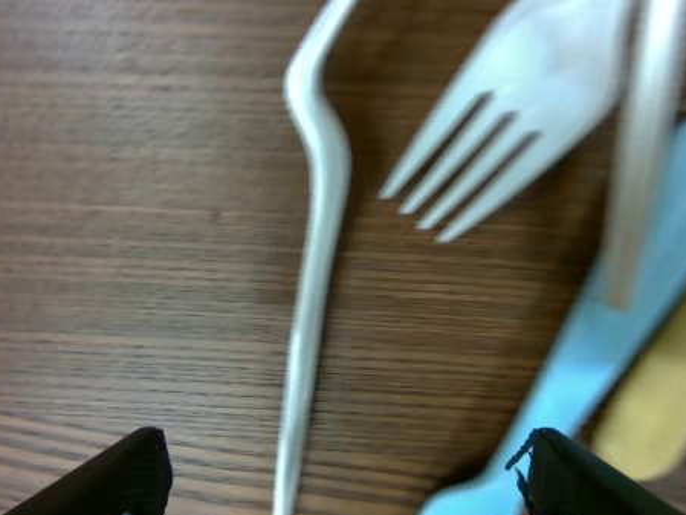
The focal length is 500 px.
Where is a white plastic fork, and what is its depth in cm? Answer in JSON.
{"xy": [540, 71], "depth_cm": 9.5}
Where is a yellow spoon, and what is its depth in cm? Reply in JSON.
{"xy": [673, 390], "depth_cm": 12.3}
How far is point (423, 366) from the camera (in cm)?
13.1
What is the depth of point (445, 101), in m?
0.103
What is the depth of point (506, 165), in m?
0.105
